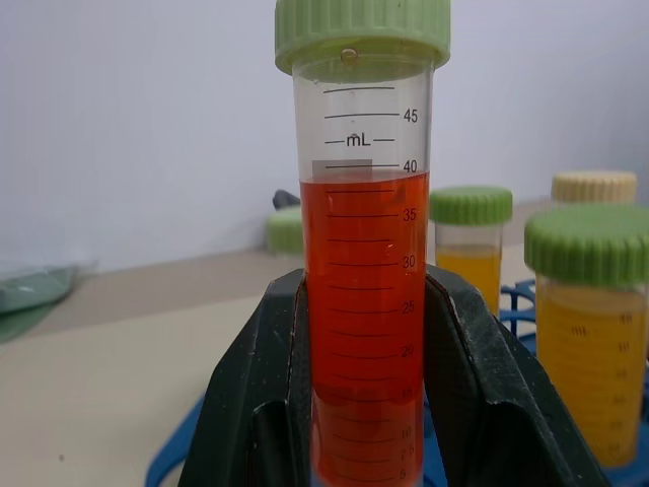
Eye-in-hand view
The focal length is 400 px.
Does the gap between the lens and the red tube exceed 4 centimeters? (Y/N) Y
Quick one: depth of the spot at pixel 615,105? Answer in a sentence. It's about 79.5 centimeters away.
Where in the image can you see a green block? This photo doesn't show any green block.
